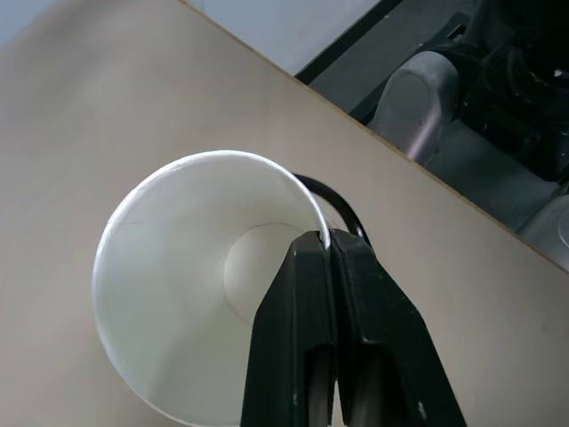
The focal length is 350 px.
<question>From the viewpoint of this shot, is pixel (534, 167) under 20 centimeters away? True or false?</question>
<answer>false</answer>
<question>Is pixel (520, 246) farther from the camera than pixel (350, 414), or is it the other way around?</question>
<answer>Pixel (520, 246) is further.</answer>
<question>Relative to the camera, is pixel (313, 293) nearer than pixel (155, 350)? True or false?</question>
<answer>true</answer>
